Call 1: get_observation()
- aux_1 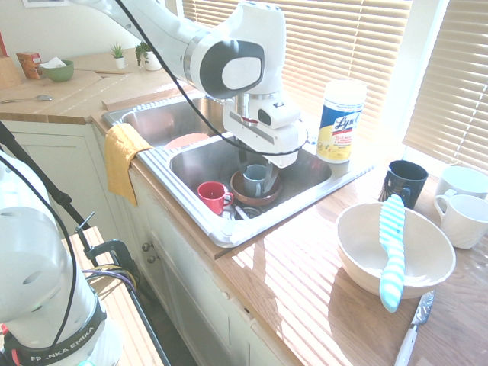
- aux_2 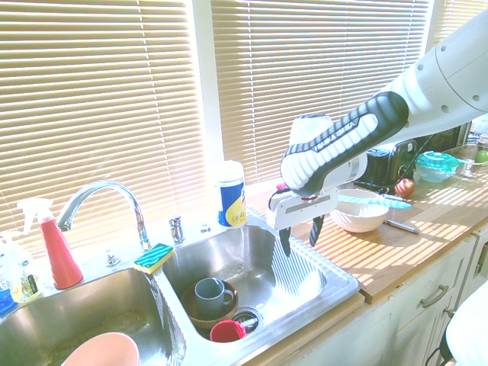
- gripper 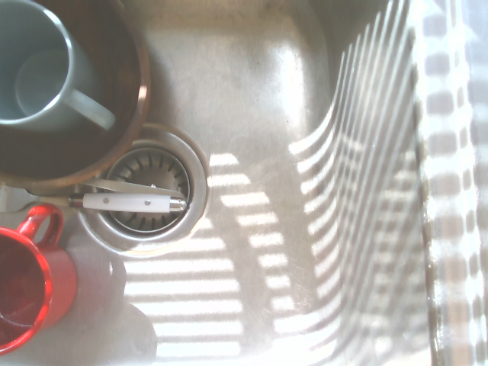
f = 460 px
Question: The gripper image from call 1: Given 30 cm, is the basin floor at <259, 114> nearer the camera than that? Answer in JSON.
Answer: {"estimate": false}

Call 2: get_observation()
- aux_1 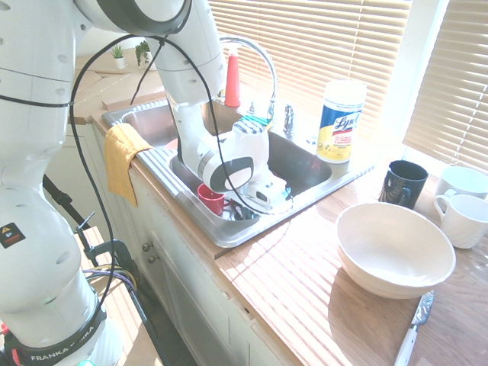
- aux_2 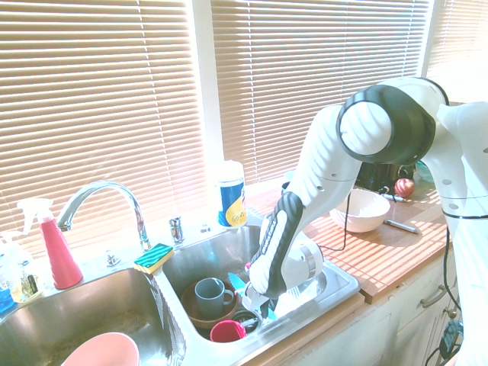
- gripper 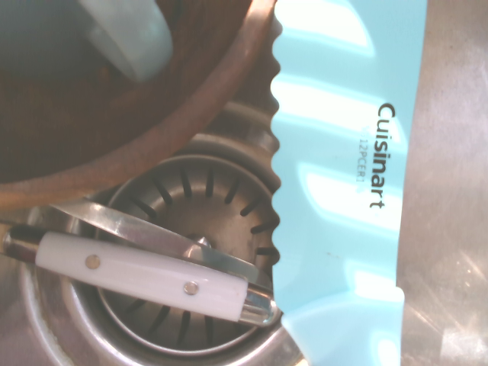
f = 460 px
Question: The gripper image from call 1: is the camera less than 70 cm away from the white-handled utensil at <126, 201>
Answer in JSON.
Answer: {"estimate": true}

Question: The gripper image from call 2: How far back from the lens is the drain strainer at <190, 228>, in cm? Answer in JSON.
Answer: {"estimate_cm": 20.6}

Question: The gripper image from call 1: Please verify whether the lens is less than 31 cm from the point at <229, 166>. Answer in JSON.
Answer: {"estimate": false}

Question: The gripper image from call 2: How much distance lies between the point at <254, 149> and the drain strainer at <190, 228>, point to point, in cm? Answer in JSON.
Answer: {"estimate_cm": 4.6}

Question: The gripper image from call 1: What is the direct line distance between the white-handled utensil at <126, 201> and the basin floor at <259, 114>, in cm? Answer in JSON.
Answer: {"estimate_cm": 14.7}

